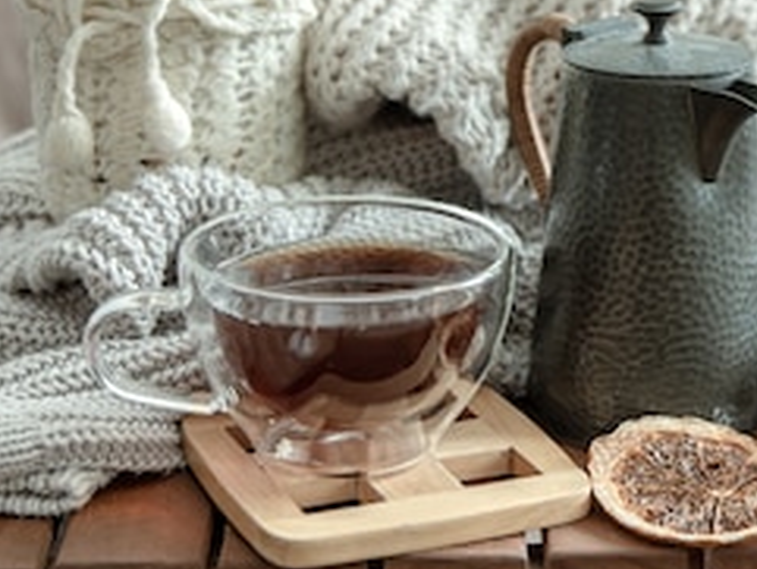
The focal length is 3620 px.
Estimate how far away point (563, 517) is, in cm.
150.6
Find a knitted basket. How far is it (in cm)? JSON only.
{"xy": [164, 7], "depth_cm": 160.5}
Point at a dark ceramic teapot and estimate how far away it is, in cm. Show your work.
Pixel: (648, 227)
Opposite edges: (636, 4), (661, 413)
Size in pixels = sqrt((661 - 636)**2 + (413 - 4)**2) = 410 px
True size ~ 17.6 cm
Depth = focal length * true size / size in pixels = 3620 * 17.6 / 410 = 155.4 cm
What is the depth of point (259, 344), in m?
1.473
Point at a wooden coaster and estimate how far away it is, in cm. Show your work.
Pixel: (394, 504)
Opposite edges: (215, 498), (588, 482)
Size in pixels = sqrt((588 - 215)**2 + (498 - 482)**2) = 373 px
True size ~ 15.5 cm
Depth = focal length * true size / size in pixels = 3620 * 15.5 / 373 = 150.4 cm
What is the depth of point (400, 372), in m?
1.491
